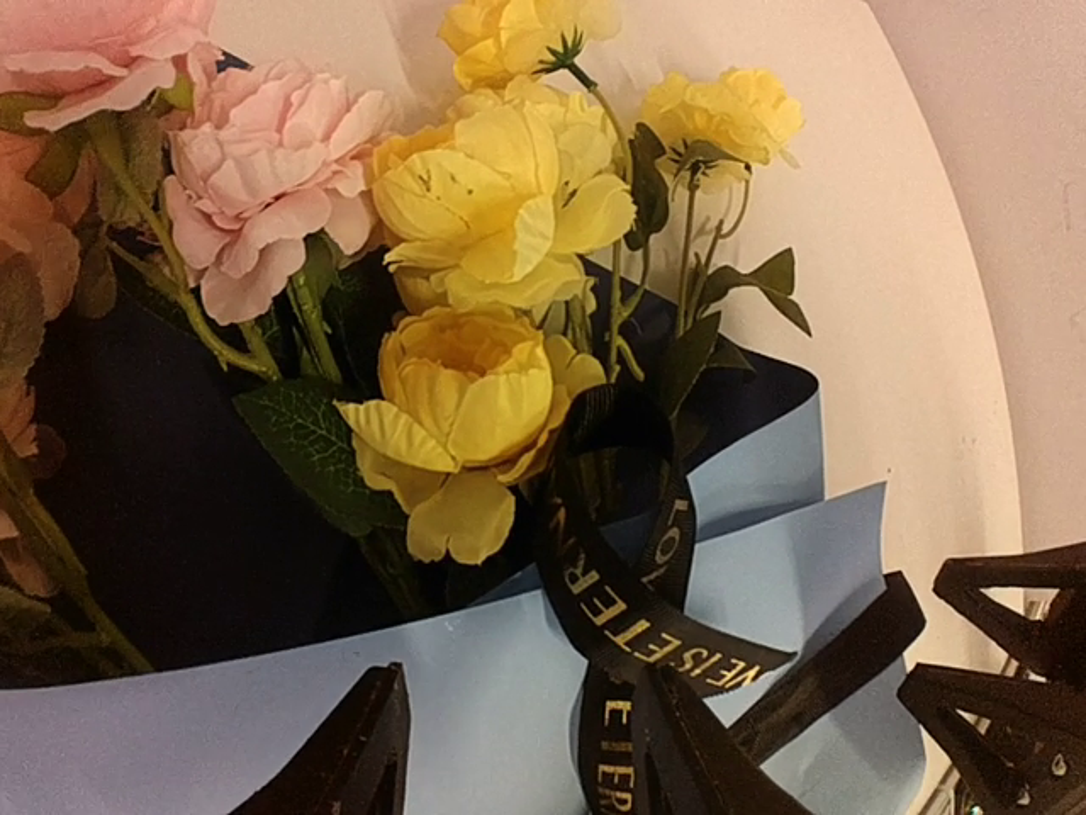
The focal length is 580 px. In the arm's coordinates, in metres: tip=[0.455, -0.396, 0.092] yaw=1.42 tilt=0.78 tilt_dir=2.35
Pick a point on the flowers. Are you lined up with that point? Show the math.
Flowers: at (484, 196)
Going straight down, the gripper lands at: (469, 654)
Error right in the picture ≈ -0.005 m, after correcting for the viewing angle (in raw pixels, the point is right of the landing spot)
Error up in the picture ≈ 0.094 m
Picture right, in the arm's axes = (cos(yaw), sin(yaw)) = (cos(1.42), sin(1.42)) = (0.150, 0.989)
Picture up, in the arm's axes = (-sin(yaw), cos(yaw)) = (-0.989, 0.150)
Move = error right × picture right + error up × picture up = -0.005 × (0.150, 0.989) + 0.094 × (-0.989, 0.150) = (-0.094, 0.009) m
Target = tip + move = (0.455, -0.396) + (-0.094, 0.009) = (0.361, -0.387) m
Length of the move = √((-0.094)² + 0.009²) = 0.094 m
Lined up (within 0.02 m)? 0.094 ≥ 0.02, so no
